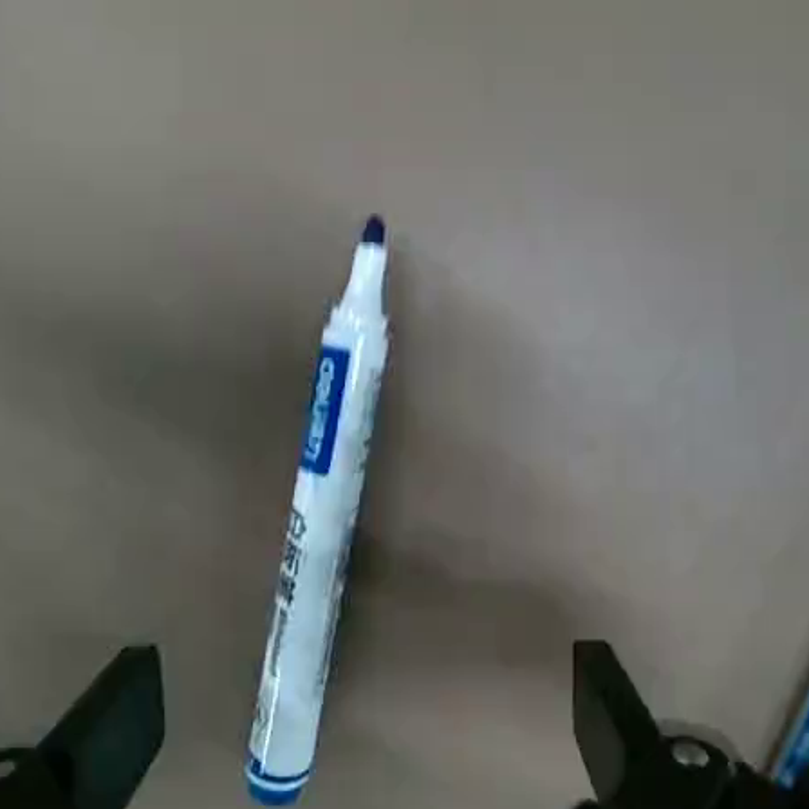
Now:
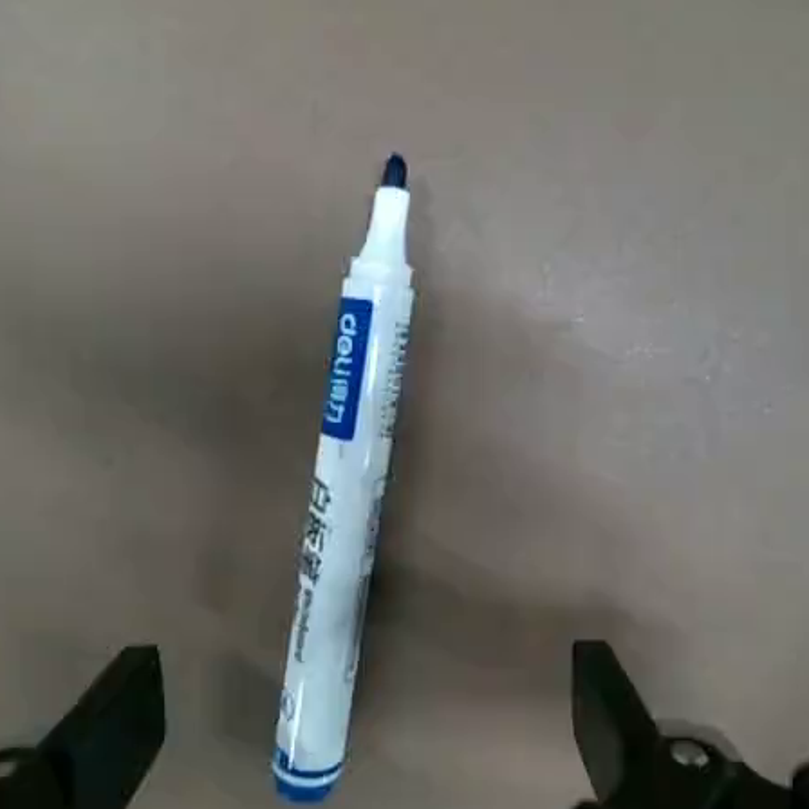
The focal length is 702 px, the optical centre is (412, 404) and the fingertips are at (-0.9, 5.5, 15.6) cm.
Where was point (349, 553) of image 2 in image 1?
[322, 578]
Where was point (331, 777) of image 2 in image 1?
[300, 781]
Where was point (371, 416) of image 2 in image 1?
[345, 454]
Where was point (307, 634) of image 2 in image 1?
[281, 651]
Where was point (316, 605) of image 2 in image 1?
[290, 625]
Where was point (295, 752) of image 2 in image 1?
[267, 758]
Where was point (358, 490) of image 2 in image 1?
[331, 522]
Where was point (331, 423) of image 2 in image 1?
[309, 458]
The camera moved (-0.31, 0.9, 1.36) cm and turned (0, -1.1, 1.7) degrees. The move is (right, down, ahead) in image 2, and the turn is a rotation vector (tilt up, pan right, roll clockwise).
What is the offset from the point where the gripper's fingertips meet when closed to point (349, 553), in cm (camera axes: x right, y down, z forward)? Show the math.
Same point in image 1: (322, 578)
Lens distortion: small
Corrected for the turn = (322, 578) rotated by (0, 1.1, -1.7) degrees = (341, 580)
Shift in y = 580 - 553 = 27 px
Pixels from centre = 580 - 404 = 176 px
Depth = (focal length * move down - pixels from centre * move ahead) / shift = (702 * 0.9 - 176 * 1.36) / 27 = (631.8 - 239.36) / 27 = 392.44 / 27 = 14.5 cm
Right of the camera = (x - centre x) * depth / focal length = (349 - 412) * 14.5 / 702 = -1.3 cm
Down from the camera = (y - centre y) * depth / focal length = (553 - 404) * 14.5 / 702 = 3.1 cm
Offset = (right, down, depth) - fingertips = (-1.3, 3.1, 14.5) - (-0.9, 5.5, 15.6) = (-0.4, -2.4, -1.1) cm
Between the fingers? no
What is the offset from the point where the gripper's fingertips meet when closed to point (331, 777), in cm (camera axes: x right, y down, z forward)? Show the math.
Same point in image 1: (300, 781)
Lens distortion: small
Corrected for the turn = (300, 781) rotated by (0, 1.1, -1.7) degrees = (325, 783)
Shift in x = 325 - 331 = -6 px, too small to triangulate
Depth by eye ~ 15.0 cm
Right of the camera = (x - centre x) * depth / focal length = (331 - 412) * 15.0 / 702 = -1.7 cm
Down from the camera = (y - centre y) * depth / focal length = (777 - 404) * 15.0 / 702 = 8.0 cm
Offset = (right, down, depth) - fingertips = (-1.7, 8.0, 15.0) - (-0.9, 5.5, 15.6) = (-0.8, 2.5, -0.6) cm
Between the fingers? no
